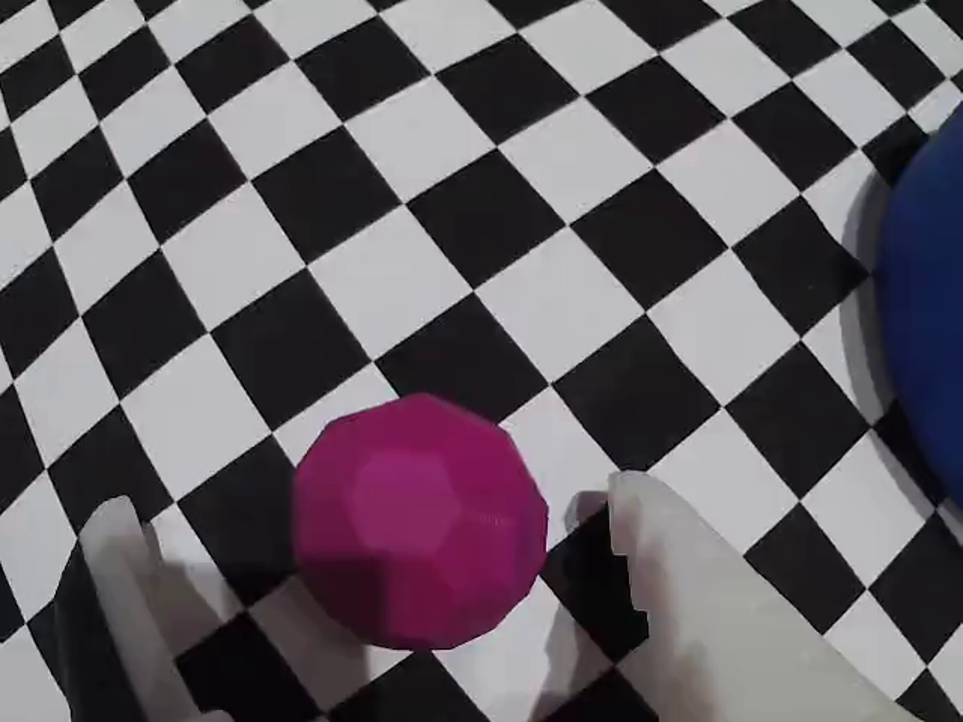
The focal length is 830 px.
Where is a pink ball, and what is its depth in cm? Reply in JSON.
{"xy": [423, 518], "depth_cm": 9.2}
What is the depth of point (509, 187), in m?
0.142
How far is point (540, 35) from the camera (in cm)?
15.4
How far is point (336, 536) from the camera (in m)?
0.093
